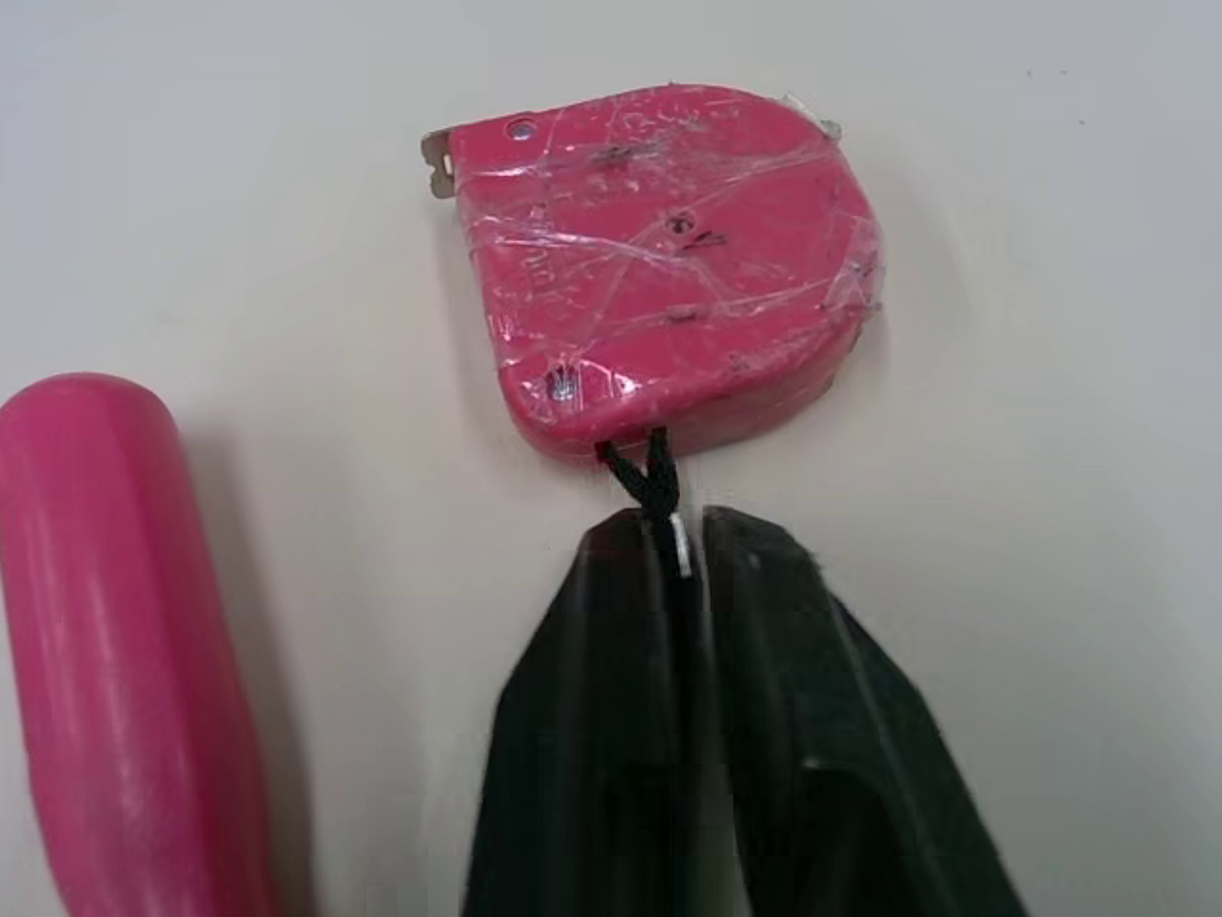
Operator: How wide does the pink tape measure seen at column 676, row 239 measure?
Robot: 0.055 m.
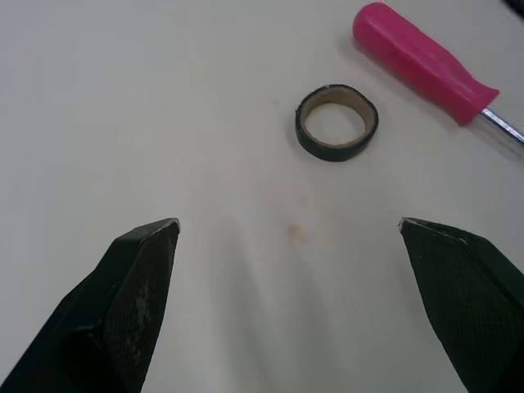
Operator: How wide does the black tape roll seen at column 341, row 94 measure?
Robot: 0.043 m.
